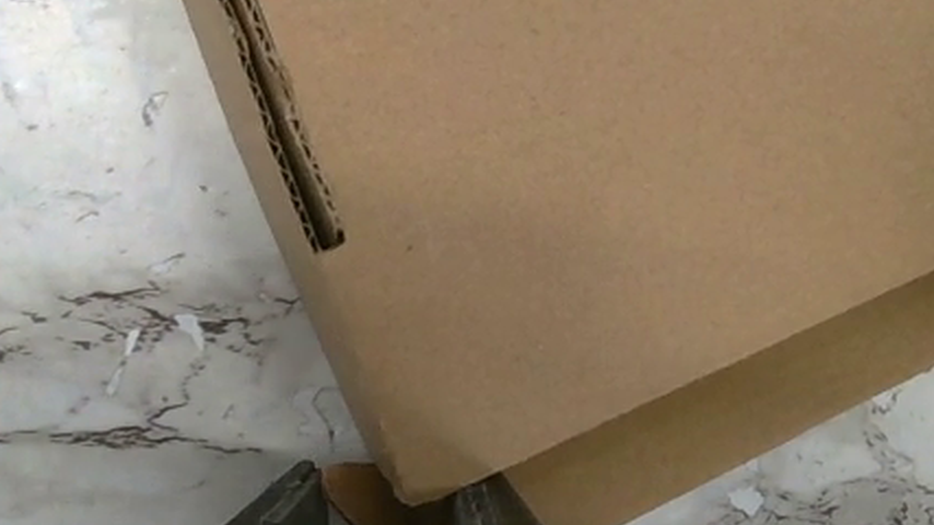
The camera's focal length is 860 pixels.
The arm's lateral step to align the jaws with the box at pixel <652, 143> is 4.0 centimeters to the right.
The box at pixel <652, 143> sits 12.5 centimeters from the camera.
